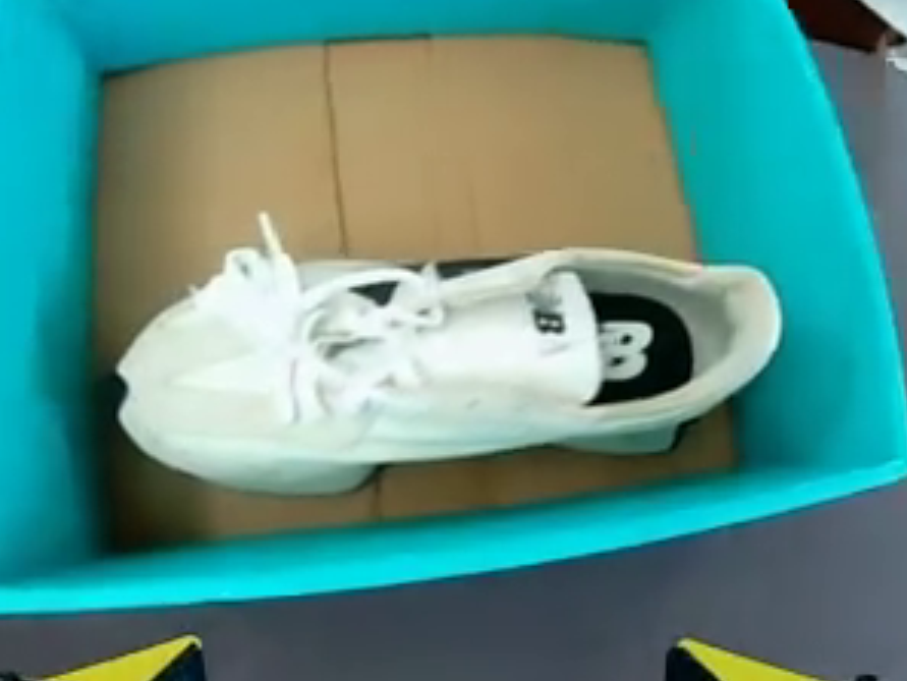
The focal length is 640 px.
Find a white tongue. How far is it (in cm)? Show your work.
Location: (529, 340)
Edge pixels: (416, 337), (597, 337)
Span in pixels = 597 - 416 = 181 px
Actual span: about 6.7 cm
Depth = focal length * actual span / span in pixels = 640 * 6.7 / 181 = 23.7 cm
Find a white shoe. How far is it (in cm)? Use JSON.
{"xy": [297, 377], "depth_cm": 23.9}
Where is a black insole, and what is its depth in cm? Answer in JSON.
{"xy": [645, 337], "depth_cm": 28.3}
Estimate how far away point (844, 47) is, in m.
0.41
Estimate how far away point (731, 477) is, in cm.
29.4
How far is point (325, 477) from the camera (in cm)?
27.8
